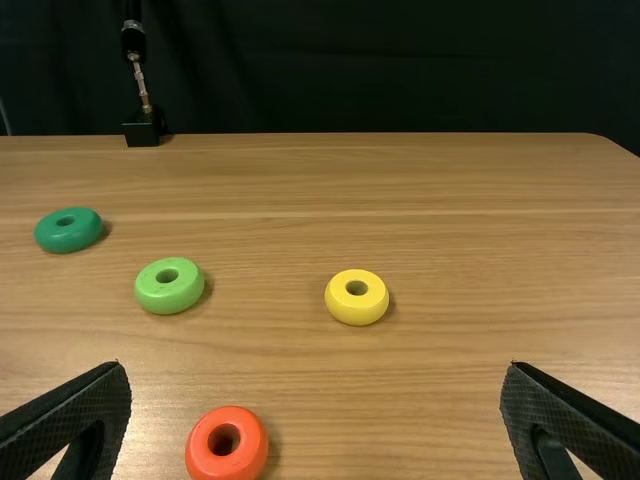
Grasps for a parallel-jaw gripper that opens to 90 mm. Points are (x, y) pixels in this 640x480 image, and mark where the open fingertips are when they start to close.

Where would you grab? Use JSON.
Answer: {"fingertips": [[25, 250], [113, 221]]}

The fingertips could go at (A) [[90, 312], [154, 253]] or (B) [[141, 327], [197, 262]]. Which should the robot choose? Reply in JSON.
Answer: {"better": "B", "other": "misses"}

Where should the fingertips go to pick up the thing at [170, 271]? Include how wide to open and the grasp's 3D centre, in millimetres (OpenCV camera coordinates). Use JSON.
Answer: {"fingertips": [[123, 307], [216, 278]], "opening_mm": 74, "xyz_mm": [-115, 41, 315]}

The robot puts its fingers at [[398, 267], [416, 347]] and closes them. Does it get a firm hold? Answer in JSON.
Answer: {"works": false, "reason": "misses"}

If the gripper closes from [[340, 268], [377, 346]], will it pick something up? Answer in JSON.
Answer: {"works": true}

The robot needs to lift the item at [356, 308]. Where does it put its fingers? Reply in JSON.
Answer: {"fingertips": [[312, 298], [400, 308]]}

